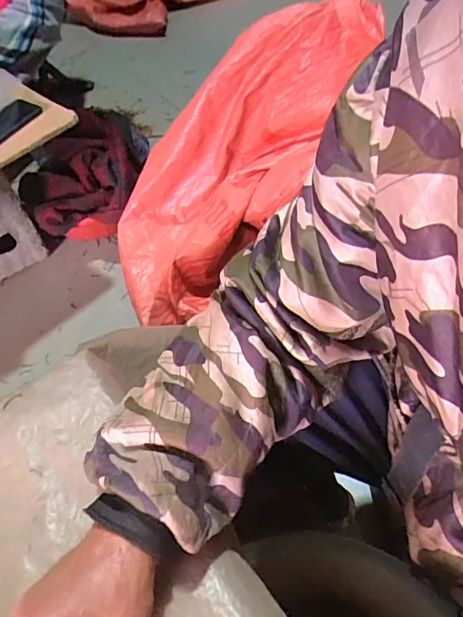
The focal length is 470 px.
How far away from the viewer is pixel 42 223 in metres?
1.195

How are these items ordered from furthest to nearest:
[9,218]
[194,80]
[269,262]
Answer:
[194,80] → [9,218] → [269,262]

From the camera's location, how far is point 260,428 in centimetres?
36.6

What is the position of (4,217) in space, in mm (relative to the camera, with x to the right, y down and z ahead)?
(-561, -223, 1160)

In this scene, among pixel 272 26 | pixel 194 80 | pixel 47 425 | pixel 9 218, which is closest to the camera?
pixel 47 425

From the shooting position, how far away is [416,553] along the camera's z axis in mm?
349

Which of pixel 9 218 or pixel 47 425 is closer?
pixel 47 425

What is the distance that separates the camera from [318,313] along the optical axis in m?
0.362

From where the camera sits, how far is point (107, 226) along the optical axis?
48.77 inches

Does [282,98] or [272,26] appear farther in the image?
[282,98]

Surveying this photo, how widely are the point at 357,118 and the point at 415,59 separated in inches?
1.97

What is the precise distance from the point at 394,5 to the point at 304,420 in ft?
1.654

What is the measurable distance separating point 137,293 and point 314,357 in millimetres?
541

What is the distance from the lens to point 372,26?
0.597 meters

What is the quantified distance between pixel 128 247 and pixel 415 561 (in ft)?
2.253

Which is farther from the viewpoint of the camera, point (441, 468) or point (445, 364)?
point (441, 468)

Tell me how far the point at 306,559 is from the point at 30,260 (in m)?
1.036

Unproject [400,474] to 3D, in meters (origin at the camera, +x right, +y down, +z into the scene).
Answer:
(0.138, 0.136, 0.385)

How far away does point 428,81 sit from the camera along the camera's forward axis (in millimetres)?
233

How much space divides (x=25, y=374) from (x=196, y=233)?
2.040 ft

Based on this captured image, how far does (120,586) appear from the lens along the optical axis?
0.998 ft

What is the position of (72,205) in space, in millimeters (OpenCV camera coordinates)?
(-415, -268, 1231)

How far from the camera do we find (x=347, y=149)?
29.4cm
